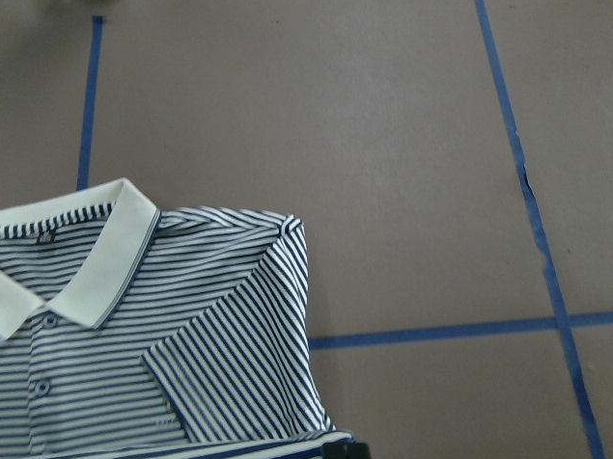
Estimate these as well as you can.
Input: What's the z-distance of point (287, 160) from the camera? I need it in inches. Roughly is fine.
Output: 16 inches
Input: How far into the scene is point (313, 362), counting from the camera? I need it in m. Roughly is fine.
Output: 0.35 meters
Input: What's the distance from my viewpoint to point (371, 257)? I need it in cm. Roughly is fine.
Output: 38 centimeters
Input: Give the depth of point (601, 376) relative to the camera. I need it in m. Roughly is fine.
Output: 0.35 meters
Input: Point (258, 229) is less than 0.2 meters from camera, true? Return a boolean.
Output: false
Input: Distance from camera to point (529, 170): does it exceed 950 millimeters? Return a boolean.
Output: false
